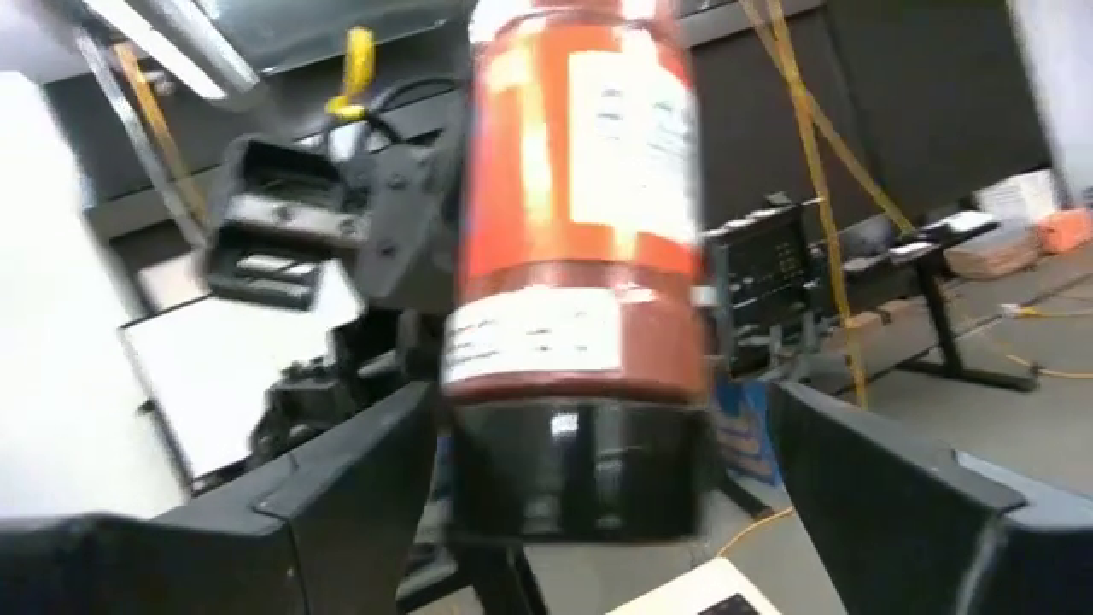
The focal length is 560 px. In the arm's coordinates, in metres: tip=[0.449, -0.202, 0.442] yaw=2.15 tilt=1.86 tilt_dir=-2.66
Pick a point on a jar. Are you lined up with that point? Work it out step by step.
Jar: pixel (581, 257)
Spot straight below the gripper: (612, 402)
Error right in the image ~ 0.003 m
Error up in the image ~ -0.016 m, ignoring height (the point only appears above the landing spot because of the viewpoint)
Image right, in the arm's axes = (cos(yaw), sin(yaw)) = (cos(2.15), sin(2.15)) = (-0.547, 0.837)
Image up, in the arm's axes = (-sin(yaw), cos(yaw)) = (-0.837, -0.547)
Move = error right * image right + error up * image up = 0.003 * (-0.547, 0.837) + (-0.016) * (-0.837, -0.547) = (0.012, 0.011) m
Goal = tip + move = (0.449, -0.202) + (0.012, 0.011) = (0.461, -0.191) m
Length of the move = sqrt(0.012**2 + 0.011**2) = 0.016 m
Lined up (within 0.02 m)? 0.016 < 0.02, so yes
